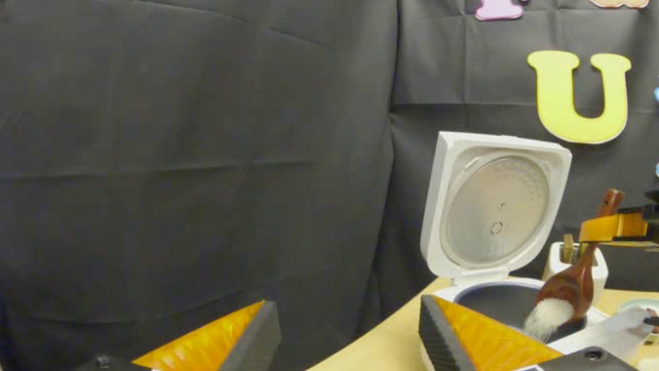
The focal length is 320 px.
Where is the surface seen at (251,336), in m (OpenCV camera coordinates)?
(-0.033, 0.072, 0.114)

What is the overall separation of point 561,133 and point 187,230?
1.09 m

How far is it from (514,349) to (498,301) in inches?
19.27

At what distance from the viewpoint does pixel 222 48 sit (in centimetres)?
67.2

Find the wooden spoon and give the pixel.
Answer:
(567, 288)

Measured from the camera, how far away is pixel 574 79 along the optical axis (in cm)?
70.8

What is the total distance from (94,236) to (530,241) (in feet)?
2.87

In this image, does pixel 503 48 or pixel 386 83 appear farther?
pixel 386 83

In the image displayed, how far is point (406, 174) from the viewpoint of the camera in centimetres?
117.4

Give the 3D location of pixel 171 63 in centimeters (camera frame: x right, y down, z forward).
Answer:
(-36.0, -30.2, 58.5)

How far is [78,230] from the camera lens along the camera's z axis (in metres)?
0.49

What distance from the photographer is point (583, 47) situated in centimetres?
66.7

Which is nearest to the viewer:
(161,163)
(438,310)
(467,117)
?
(438,310)

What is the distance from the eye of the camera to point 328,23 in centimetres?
92.3

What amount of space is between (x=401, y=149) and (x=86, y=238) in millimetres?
1094

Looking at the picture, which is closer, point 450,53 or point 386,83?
point 450,53

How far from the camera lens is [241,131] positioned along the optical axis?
2.475 feet

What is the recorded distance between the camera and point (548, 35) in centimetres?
75.8
